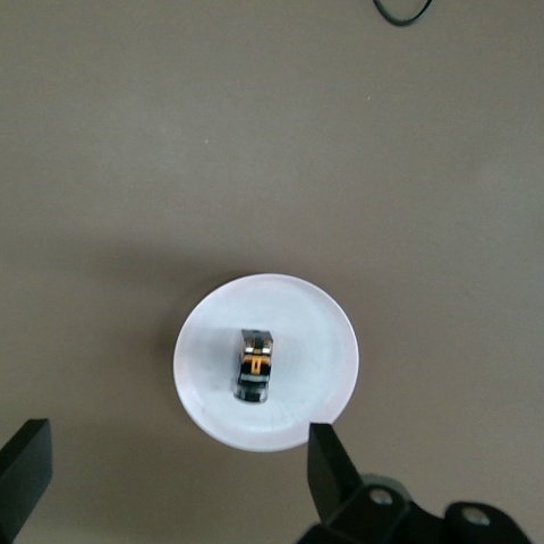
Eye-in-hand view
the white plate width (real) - 186 mm.
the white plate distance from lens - 455 mm.
